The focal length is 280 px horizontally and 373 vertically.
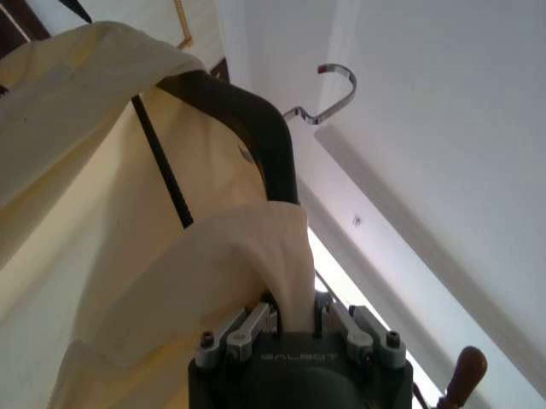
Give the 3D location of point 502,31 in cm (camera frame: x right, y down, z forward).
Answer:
(100.5, -60.1, 122.3)

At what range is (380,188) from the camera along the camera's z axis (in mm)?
2446

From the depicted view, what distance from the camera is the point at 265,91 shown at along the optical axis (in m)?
2.87

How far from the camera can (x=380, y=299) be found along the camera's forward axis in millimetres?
3222

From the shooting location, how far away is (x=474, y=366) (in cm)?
104.2

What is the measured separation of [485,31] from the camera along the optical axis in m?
1.27

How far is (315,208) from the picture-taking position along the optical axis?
134.65 inches

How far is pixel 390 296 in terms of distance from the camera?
10.469 ft

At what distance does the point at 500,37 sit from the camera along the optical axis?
1.24 m

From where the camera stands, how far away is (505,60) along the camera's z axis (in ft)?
4.18
